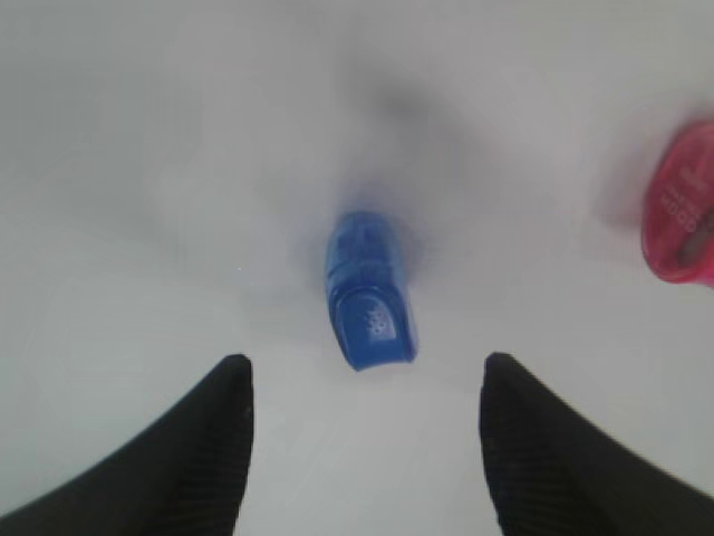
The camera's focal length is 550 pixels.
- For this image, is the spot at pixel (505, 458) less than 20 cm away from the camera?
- Yes
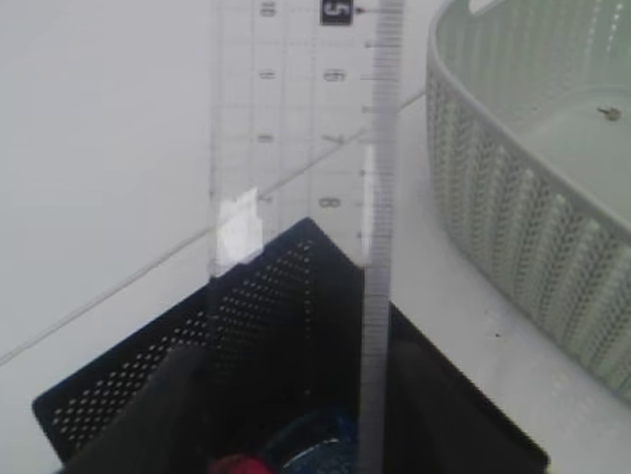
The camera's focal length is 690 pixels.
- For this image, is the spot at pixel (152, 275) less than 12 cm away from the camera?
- No
